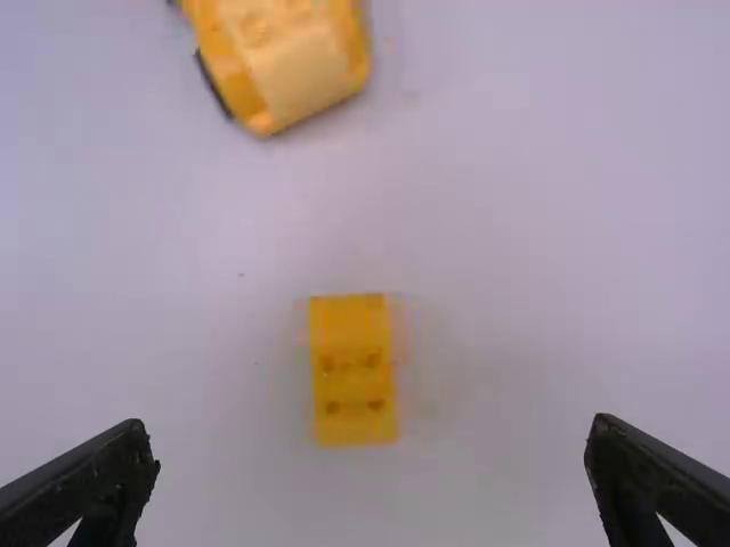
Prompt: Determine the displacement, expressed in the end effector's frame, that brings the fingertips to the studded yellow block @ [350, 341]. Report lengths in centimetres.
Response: Left 1 centimetre; down 2 centimetres; forward 7 centimetres

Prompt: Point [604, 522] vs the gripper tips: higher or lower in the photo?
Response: Lower

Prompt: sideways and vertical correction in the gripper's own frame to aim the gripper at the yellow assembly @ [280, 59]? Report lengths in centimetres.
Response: Left 3 centimetres; up 7 centimetres

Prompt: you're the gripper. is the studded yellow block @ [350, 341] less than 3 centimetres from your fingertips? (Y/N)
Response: N

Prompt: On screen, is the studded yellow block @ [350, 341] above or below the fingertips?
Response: Above

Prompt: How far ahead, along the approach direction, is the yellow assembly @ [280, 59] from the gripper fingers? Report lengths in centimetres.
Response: Approximately 9 centimetres

